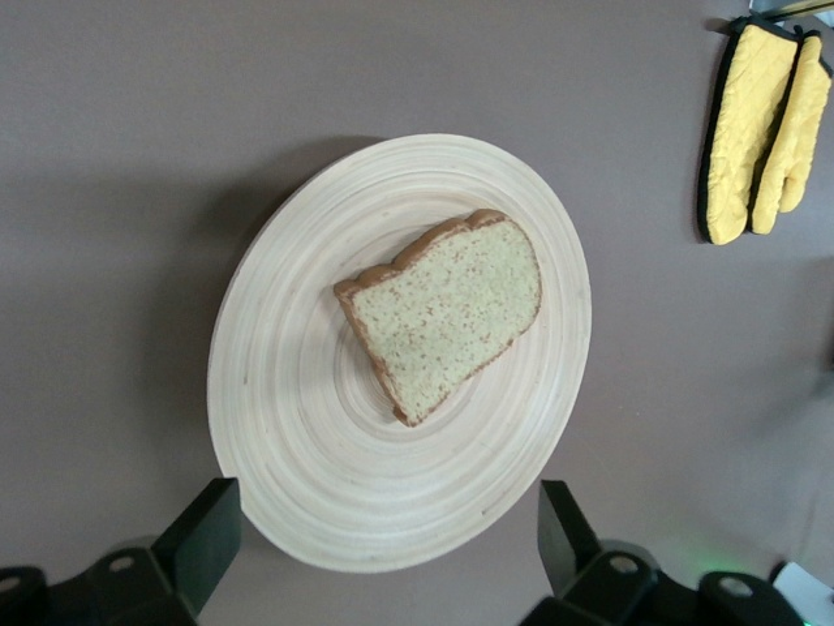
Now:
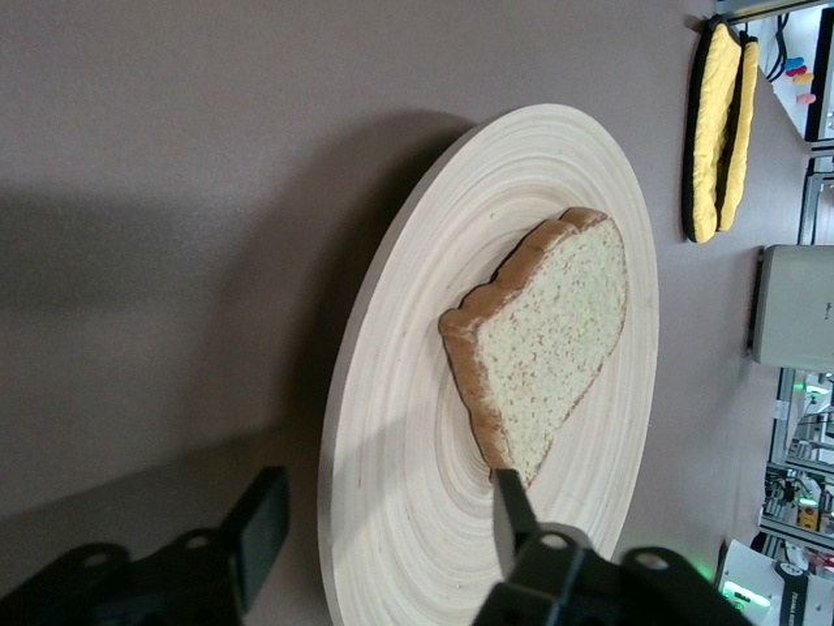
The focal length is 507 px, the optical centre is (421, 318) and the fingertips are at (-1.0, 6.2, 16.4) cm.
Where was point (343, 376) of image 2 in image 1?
[221, 312]
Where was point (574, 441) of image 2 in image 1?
[495, 401]
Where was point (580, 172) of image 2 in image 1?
[484, 182]
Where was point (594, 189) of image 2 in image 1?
[505, 195]
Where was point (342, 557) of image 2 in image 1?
[222, 424]
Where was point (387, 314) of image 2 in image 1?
[268, 277]
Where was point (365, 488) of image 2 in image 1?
[252, 387]
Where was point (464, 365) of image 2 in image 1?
[351, 321]
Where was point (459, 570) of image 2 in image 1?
[352, 470]
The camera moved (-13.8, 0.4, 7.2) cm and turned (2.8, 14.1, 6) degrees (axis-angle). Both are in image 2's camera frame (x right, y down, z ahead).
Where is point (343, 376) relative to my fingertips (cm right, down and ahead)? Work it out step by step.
Same point in image 1: (221, 312)
Lens distortion: small
Without the rotation = (221, 312) rotated by (-2.8, -14.1, -6) degrees = (59, 369)
Disparity in x = 59 - 343 = -284 px
Pixels from centre = 59 - 421 = -362 px
Depth = (focal length · move right - pixels from centre · move ahead) / disparity = (507 · (-13.8) - (-362) · 7.2) / (-284) = (-6996.6 - (-2606.4)) / (-284) = -4390.2 / (-284) = 15.5 cm
Right of the camera = (x - centre x) · depth / focal length = (343 - 421) · 15.5 / 507 = -2.4 cm
Down from the camera = (y - centre y) · depth / focal length = (376 - 318) · 15.5 / 507 = 1.8 cm
Offset = (right, down, depth) - fingertips = (-2.4, 1.8, 15.5) - (-1.0, 6.2, 16.4) = (-1.4, -4.4, -0.9) cm
If I closed now, would that point be between the fingertips? no
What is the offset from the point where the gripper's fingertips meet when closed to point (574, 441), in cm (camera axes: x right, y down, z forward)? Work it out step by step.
Same point in image 1: (495, 401)
Lens distortion: small
Without the rotation = (495, 401) rotated by (-2.8, -14.1, -6) degrees = (379, 424)
Disparity in x = 379 - 574 = -195 px
Pixels from centre = 379 - 421 = -42 px
Depth = (focal length · move right - pixels from centre · move ahead) / disparity = (507 · (-13.8) - (-42) · 7.2) / (-195) = (-6996.6 - (-302.4)) / (-195) = -6694.2 / (-195) = 34.3 cm
Right of the camera = (x - centre x) · depth / focal length = (574 - 421) · 34.3 / 507 = 10.4 cm
Down from the camera = (y - centre y) · depth / focal length = (441 - 318) · 34.3 / 507 = 8.3 cm
Offset = (right, down, depth) - fingertips = (10.4, 8.3, 34.3) - (-1.0, 6.2, 16.4) = (11.4, 2.1, 17.9) cm
If I closed now, would that point be between the fingertips? no
